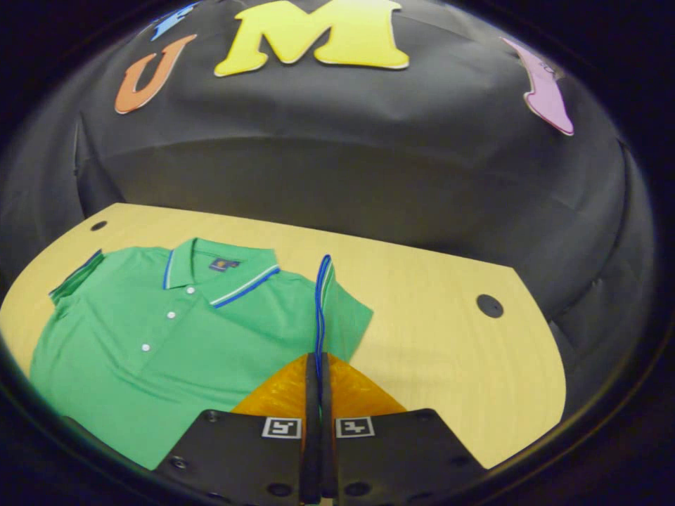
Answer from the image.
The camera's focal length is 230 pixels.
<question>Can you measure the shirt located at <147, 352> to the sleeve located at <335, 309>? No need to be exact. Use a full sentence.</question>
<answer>Taking depth into account, the shirt located at <147, 352> and the sleeve located at <335, 309> are 211 mm apart.</answer>
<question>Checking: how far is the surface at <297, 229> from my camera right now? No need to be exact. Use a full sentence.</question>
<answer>The surface at <297, 229> appears at a camera distance of 421 mm.</answer>
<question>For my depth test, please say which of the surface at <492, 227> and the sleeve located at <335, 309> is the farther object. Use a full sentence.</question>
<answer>For the surface at <492, 227> versus the sleeve located at <335, 309>, the deeper object is the surface at <492, 227>.</answer>
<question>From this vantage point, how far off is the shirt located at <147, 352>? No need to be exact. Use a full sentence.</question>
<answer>Relative to the camera, the shirt located at <147, 352> sits at a depth of 137 mm.</answer>
